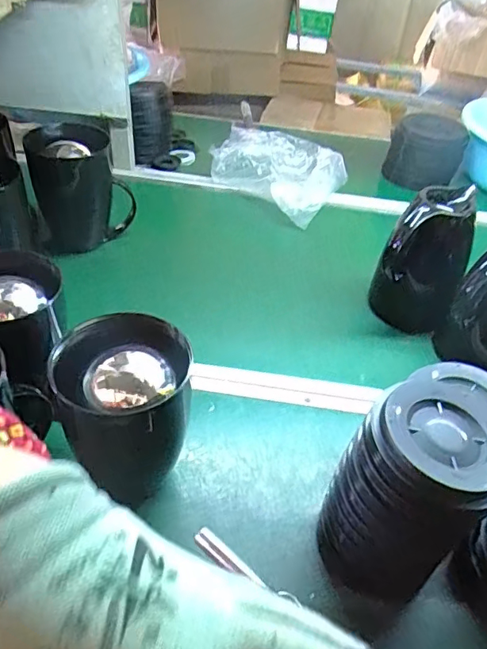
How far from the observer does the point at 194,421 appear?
0.65m

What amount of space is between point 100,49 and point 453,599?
38.57 inches

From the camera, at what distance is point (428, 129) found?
1169 millimetres

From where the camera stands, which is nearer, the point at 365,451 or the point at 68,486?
the point at 68,486

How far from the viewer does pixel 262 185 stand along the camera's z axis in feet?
3.39

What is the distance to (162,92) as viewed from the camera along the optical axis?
1.11m

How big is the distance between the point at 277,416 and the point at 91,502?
18.53 inches

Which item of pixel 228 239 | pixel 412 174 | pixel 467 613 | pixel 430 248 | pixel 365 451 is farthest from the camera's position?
pixel 412 174

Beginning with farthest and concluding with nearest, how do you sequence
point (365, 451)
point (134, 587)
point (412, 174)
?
point (412, 174) → point (365, 451) → point (134, 587)

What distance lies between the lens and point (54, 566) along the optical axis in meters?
0.18

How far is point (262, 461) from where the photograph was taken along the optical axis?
0.61m

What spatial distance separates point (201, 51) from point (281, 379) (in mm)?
1383

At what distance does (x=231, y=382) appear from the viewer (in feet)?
2.30

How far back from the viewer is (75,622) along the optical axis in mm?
171

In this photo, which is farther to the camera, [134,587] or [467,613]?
[467,613]

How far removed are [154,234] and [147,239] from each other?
1.7cm

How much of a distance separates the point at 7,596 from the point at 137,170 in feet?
3.49

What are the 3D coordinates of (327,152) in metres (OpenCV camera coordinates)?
(0.180, -0.367, 1.105)

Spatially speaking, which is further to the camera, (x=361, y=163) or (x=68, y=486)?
(x=361, y=163)

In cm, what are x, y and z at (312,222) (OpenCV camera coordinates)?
(13.8, -20.2, 102.6)

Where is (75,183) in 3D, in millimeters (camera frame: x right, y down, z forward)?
(-274, -230, 845)

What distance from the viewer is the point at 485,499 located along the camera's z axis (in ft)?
1.32

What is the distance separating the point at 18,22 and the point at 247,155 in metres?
0.46
